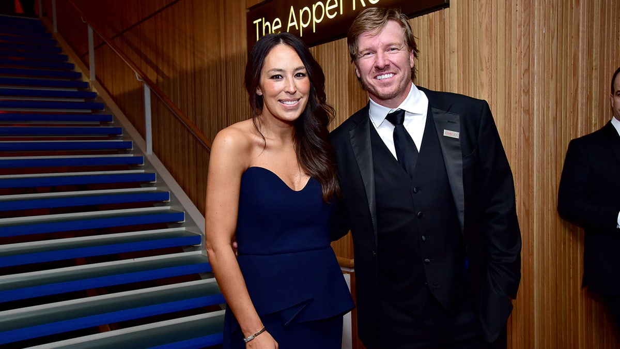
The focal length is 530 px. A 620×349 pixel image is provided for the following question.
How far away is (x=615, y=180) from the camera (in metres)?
2.66

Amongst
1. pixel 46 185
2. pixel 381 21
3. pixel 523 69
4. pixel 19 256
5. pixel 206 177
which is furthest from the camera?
pixel 206 177

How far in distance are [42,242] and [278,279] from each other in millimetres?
2962

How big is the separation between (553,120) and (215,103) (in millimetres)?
3395

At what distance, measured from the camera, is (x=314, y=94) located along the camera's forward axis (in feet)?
6.65

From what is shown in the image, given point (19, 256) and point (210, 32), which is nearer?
point (19, 256)

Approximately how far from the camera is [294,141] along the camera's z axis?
2.02 metres

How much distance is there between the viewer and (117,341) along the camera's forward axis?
3359 millimetres

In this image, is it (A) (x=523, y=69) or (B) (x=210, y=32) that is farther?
(B) (x=210, y=32)

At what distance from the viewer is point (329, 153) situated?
6.54ft

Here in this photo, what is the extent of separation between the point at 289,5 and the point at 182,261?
6.95 ft

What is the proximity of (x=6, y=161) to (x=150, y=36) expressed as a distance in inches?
101

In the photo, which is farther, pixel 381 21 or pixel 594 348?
pixel 594 348

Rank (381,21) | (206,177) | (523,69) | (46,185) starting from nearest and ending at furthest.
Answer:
(381,21)
(523,69)
(46,185)
(206,177)

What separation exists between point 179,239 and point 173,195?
728 mm

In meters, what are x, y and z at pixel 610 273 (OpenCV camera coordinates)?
(1.48, 0.49, 2.63)

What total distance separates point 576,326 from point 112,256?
4289 mm

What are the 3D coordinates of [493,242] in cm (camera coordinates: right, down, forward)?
(62, 23, 180)

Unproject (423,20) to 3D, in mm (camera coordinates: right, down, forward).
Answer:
(630, -852, 2955)

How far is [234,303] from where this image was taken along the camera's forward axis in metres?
1.73

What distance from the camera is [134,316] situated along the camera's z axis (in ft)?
11.4

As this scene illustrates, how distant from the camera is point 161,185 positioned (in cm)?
512

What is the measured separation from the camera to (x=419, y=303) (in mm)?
1800
